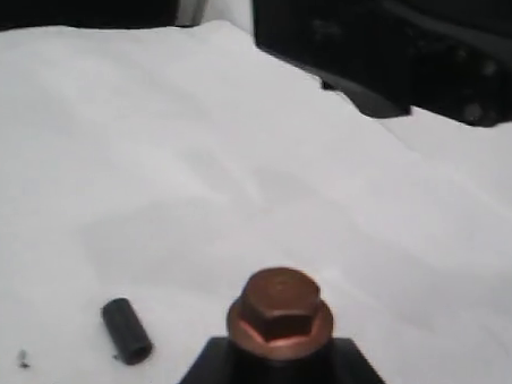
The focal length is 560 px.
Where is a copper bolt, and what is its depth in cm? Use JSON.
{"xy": [279, 318], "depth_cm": 9.8}
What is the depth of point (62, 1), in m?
0.64
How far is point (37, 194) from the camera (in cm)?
36.2
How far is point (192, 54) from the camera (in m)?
0.64
